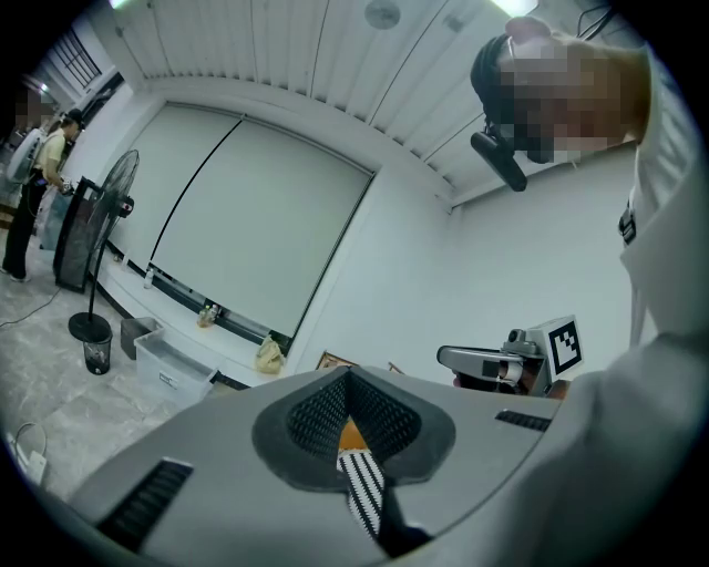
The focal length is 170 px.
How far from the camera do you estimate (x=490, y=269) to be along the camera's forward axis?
3.827 feet

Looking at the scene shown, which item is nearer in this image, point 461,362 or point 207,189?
point 461,362

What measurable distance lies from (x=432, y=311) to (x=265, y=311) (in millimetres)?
1584

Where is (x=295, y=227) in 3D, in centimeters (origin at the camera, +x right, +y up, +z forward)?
(-55.2, 53.4, 149.3)

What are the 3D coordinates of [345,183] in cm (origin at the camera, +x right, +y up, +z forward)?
(-9.2, 107.9, 163.5)

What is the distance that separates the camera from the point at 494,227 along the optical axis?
1.249 metres

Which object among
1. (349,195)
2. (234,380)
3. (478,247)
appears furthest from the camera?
(349,195)

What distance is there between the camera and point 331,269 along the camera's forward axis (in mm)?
1420

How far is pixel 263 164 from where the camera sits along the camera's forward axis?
4.588 ft

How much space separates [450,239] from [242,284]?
219.3cm

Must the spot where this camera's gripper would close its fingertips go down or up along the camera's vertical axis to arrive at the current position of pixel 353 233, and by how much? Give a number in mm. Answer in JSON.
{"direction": "up", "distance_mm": 516}

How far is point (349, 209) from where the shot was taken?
1.639 m

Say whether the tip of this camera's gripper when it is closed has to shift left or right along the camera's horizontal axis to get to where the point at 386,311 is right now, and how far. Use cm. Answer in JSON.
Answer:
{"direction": "right", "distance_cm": 29.7}

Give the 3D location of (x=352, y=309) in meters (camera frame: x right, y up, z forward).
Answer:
(-0.008, -0.225, 1.467)

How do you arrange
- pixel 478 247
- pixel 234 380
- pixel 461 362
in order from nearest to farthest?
1. pixel 461 362
2. pixel 234 380
3. pixel 478 247

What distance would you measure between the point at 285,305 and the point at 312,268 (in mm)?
422

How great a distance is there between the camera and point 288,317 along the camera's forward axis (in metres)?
1.469

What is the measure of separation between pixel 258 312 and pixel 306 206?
1103mm

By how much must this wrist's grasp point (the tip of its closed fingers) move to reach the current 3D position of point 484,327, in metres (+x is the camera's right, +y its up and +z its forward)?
(0.947, -0.263, 0.916)

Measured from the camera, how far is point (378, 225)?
155.6cm

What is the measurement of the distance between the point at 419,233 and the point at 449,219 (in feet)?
1.764

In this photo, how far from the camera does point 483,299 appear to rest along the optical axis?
44.36 inches

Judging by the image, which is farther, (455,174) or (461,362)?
(455,174)

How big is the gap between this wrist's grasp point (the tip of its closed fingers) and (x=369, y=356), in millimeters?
1534

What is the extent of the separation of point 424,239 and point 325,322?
1335 mm

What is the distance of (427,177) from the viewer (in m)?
1.712
